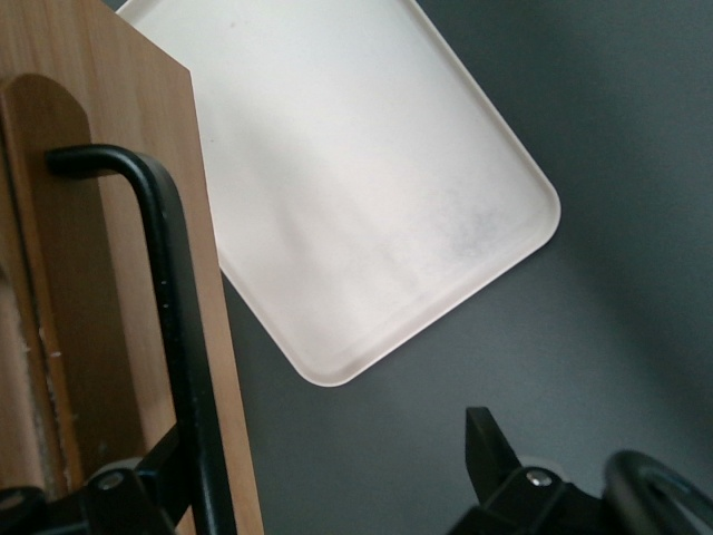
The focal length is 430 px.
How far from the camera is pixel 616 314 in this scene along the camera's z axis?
358 millimetres

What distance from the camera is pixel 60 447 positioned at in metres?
0.116

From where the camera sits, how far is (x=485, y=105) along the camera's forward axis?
0.349m

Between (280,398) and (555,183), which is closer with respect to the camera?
(555,183)

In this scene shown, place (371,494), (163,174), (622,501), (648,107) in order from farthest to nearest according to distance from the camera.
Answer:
1. (371,494)
2. (648,107)
3. (163,174)
4. (622,501)

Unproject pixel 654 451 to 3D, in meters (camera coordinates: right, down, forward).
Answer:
(0.252, 0.159, 0.366)

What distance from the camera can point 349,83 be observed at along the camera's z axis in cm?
36.3

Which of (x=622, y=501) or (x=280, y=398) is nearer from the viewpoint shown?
(x=622, y=501)

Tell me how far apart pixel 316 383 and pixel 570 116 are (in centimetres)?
31.3

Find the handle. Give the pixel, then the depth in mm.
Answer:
[167,279], 116 mm

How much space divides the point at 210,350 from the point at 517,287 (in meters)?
0.260

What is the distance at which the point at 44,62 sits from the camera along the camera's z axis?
0.430 feet

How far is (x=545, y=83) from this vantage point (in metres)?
0.345

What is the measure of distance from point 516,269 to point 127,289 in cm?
30.0

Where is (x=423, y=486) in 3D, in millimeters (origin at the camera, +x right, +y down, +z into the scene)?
(57, 201, 392)

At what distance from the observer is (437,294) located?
0.372 meters

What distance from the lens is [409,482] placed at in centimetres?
39.3

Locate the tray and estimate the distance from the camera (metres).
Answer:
(358, 188), 0.371 metres

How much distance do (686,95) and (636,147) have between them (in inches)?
2.07
